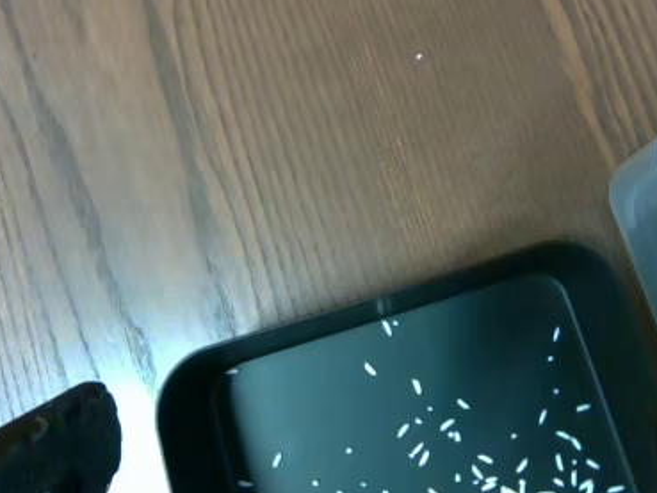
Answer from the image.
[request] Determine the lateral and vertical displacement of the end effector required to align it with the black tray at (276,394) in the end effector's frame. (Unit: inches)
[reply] Move 1.8 in to the left and 4.5 in down.
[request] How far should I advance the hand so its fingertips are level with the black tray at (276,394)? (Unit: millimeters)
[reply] That'd be 124 mm.
